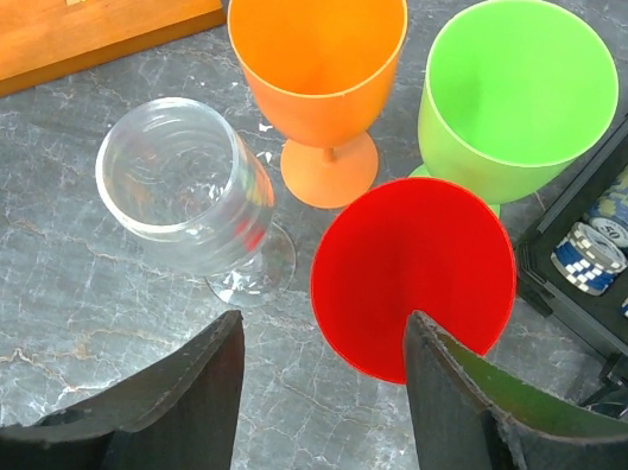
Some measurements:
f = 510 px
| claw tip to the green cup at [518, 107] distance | 20 centimeters. |
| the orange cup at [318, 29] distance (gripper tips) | 20 centimeters. |
